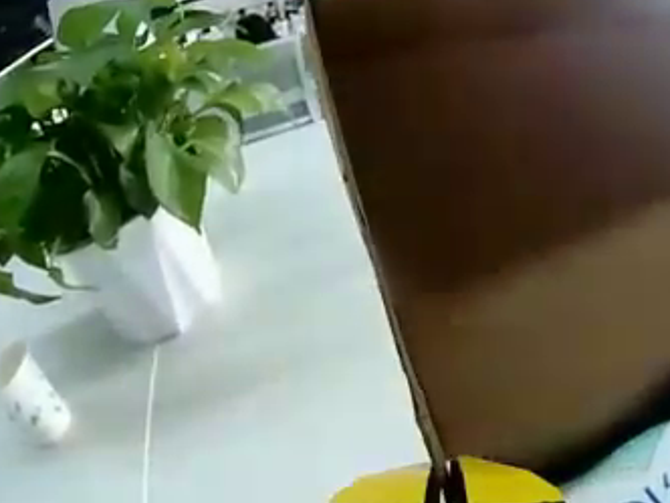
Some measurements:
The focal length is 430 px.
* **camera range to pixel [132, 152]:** 0.293 meters
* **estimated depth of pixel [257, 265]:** 0.469 meters
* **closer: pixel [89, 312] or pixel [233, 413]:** pixel [233, 413]
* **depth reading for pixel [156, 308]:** 0.377 meters
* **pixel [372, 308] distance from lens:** 0.358 meters
